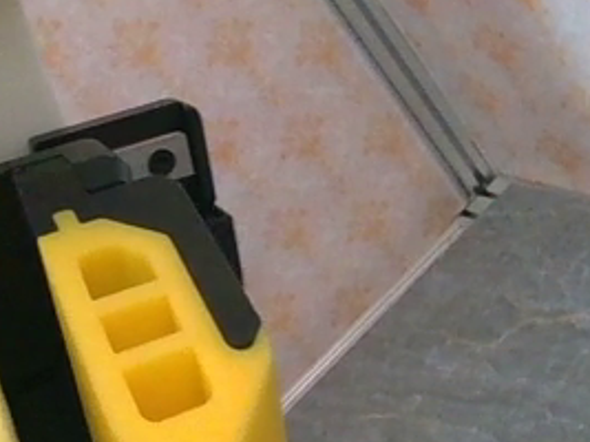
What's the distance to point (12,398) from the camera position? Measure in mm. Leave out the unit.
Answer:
152
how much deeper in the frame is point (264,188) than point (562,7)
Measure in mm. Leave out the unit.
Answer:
217
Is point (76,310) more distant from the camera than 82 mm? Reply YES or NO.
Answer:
YES
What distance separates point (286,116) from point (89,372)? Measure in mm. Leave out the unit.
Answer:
774
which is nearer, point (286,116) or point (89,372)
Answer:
point (89,372)
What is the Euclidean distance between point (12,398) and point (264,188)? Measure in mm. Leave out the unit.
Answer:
736
